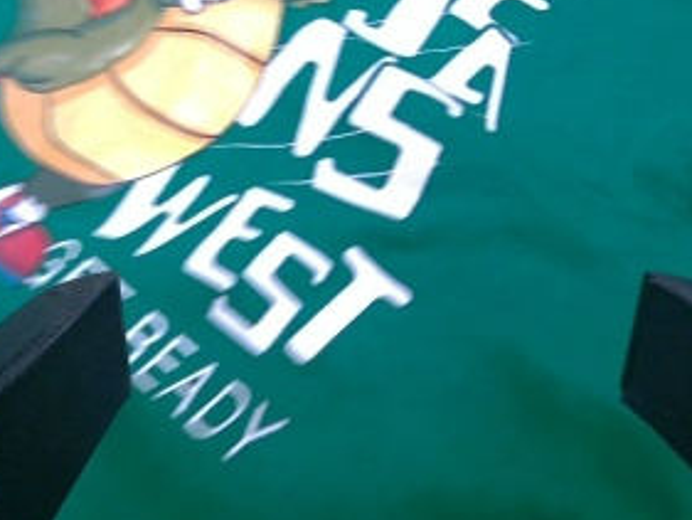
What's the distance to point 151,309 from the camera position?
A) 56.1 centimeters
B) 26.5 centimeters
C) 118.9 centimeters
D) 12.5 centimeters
D
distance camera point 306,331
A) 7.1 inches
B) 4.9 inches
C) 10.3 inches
B
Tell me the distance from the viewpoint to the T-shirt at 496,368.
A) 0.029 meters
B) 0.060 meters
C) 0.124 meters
C
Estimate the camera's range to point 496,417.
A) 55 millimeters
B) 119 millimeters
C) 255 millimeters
B
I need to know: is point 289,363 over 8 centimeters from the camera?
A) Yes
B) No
A
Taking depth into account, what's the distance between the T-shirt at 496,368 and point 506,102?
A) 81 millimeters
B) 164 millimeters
A
